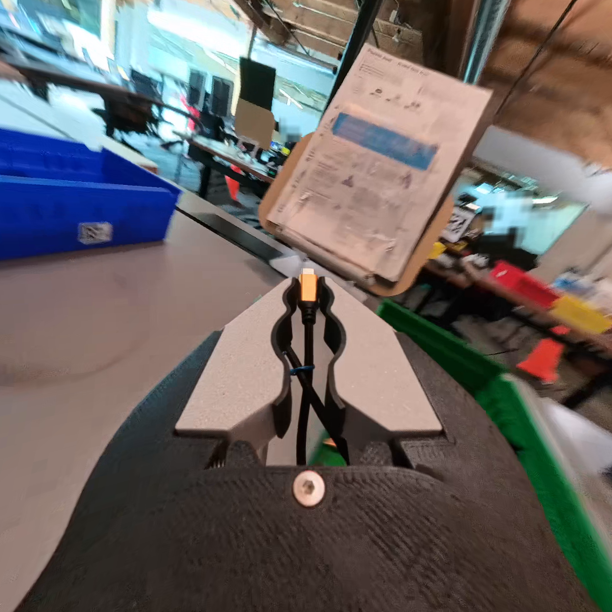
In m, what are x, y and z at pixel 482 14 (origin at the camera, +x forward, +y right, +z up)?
(2.542, 1.717, 2.848)

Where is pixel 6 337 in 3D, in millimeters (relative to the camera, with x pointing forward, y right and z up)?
(249, -278, -29)

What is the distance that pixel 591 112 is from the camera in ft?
14.445

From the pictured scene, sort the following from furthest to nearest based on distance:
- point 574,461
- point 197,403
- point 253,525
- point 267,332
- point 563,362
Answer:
point 563,362
point 574,461
point 267,332
point 197,403
point 253,525

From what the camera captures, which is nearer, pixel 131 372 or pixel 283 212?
pixel 131 372

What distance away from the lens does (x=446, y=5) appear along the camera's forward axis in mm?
2898

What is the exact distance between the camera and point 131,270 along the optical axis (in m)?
0.403

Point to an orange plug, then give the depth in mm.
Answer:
[307, 288], 135 mm

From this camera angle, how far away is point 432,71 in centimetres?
54.0

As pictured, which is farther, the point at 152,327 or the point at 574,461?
the point at 574,461

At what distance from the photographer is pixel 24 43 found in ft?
8.723

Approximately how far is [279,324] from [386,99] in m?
0.636

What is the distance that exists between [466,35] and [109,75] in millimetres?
5004

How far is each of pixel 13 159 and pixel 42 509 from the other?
0.530 meters

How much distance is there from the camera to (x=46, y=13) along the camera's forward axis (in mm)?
4148

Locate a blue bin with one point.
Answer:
(71, 199)

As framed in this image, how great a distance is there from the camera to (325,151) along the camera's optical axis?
0.534 meters

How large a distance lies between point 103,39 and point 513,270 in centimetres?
735.9

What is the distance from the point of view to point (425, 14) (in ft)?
8.332

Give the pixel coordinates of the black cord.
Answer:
[306, 374]
